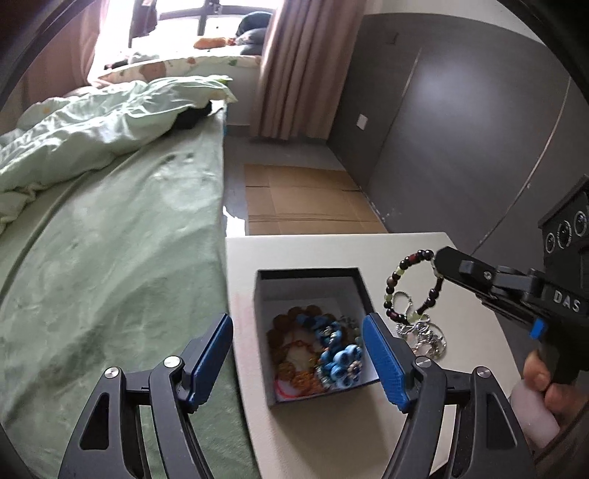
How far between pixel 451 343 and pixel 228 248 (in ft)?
1.096

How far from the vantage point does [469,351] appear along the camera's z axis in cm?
24.1

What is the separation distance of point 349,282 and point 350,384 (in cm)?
10.2

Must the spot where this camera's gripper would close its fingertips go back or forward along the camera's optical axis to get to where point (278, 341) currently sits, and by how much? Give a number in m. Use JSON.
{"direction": "forward", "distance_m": 0.072}

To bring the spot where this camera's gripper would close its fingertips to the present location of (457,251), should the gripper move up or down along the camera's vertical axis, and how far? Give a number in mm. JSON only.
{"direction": "up", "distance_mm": 38}

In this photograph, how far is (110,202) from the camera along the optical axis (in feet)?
0.935

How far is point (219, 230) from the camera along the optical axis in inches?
12.52

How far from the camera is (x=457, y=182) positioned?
654mm

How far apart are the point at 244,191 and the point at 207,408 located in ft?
3.412

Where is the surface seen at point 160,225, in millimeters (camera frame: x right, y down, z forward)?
(-192, -43, 278)

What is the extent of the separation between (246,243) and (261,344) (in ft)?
0.473

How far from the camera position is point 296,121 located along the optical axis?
4.499 ft

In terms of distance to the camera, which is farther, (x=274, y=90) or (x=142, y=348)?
(x=274, y=90)

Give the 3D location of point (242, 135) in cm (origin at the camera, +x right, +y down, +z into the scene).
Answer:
(-39.9, -89.5, 148.4)

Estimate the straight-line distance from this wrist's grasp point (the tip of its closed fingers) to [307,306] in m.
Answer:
0.104

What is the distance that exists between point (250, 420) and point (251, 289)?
0.141 metres

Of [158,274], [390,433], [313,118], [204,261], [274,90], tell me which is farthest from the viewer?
[313,118]

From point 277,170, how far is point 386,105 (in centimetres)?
72.9

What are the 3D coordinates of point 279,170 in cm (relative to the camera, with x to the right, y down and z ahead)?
(-9.9, -50.1, 125.8)

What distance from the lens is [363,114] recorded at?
3.729 ft

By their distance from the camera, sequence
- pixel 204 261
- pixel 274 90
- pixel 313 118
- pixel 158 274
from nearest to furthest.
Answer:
1. pixel 158 274
2. pixel 204 261
3. pixel 274 90
4. pixel 313 118

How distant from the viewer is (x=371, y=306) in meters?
0.199

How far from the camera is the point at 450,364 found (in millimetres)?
226

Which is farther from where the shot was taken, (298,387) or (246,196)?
(246,196)

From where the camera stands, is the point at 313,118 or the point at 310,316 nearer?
the point at 310,316

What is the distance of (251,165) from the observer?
48.89 inches

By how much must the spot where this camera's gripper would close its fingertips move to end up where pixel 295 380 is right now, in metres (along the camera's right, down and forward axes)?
(0.000, 0.074, 0.047)
